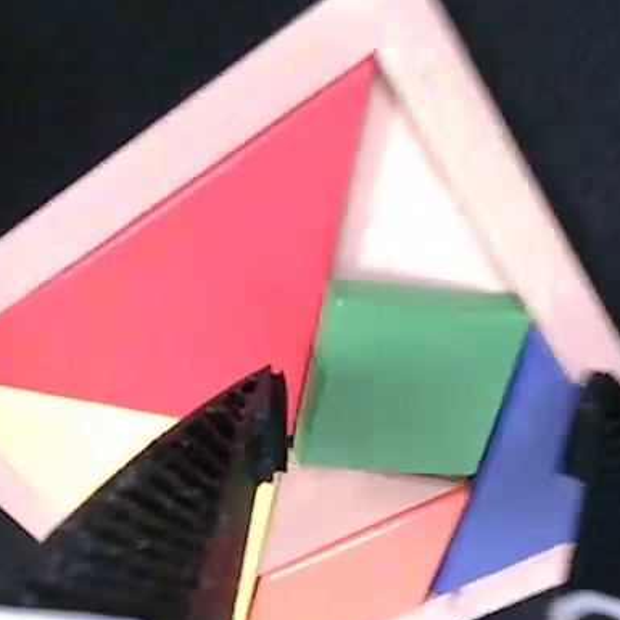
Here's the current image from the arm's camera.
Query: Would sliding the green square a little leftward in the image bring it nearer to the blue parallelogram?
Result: No.
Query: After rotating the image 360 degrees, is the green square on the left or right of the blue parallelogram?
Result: Left.
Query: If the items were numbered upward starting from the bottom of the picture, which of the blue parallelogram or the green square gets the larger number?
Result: The green square.
